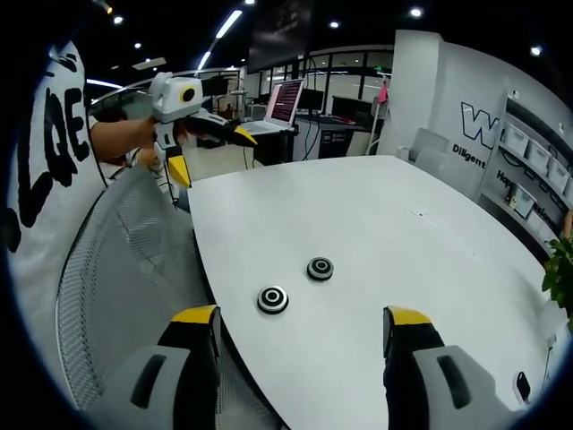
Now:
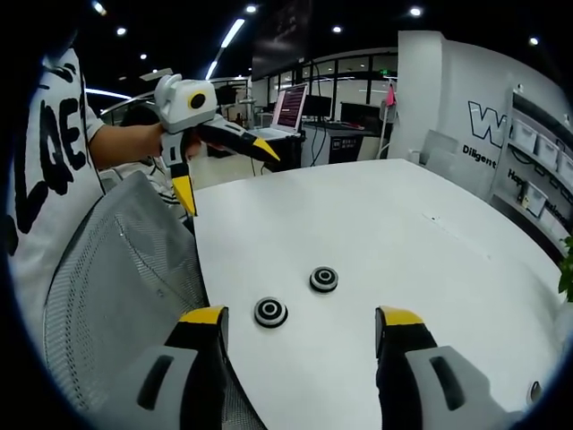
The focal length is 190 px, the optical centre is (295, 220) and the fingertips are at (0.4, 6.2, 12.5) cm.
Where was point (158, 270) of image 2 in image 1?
[158, 263]
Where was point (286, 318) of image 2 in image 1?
[287, 305]
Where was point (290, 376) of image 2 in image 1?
[294, 359]
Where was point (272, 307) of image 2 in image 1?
[274, 295]
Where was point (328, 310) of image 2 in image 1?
[325, 298]
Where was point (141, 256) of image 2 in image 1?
[142, 250]
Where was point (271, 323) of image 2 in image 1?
[274, 310]
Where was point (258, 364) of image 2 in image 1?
[263, 348]
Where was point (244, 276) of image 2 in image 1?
[244, 265]
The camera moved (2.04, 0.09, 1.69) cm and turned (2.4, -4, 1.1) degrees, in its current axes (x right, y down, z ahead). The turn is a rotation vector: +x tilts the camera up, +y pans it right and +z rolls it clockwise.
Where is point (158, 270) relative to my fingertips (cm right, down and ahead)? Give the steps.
Same point in image 1: (158, 263)
Lens distortion: too large to triangulate
Depth ≈ 21.7 cm
Right of the camera ≈ -20.1 cm
Down from the camera ≈ 7.4 cm
From the fingertips = (right, down, depth) - fingertips = (-20.1, 7.4, 21.7) - (0.4, 6.2, 12.5) = (-20.5, 1.2, 9.2) cm
Between the fingers? no
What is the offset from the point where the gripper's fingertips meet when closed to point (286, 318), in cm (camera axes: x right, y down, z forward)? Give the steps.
Same point in image 1: (287, 305)
Lens distortion: small
Corrected for the turn = (287, 305) rotated by (-2.4, 4, -1.1) degrees = (302, 315)
Disparity in x = 302 - 286 = 16 px
Pixels from centre = 302 - 295 = 7 px
Depth = (focal length × move right - pixels from centre × move ahead) / disparity = (190 × 2.04 - 7 × 1.69) / 16 = (387.6 - 11.83) / 16 = 375.77 / 16 = 23.5 cm
Right of the camera ≈ -1.3 cm
Down from the camera ≈ 13.4 cm
From the fingertips = (right, down, depth) - fingertips = (-1.3, 13.4, 23.5) - (0.4, 6.2, 12.5) = (-1.7, 7.2, 11.0) cm
Between the fingers? no
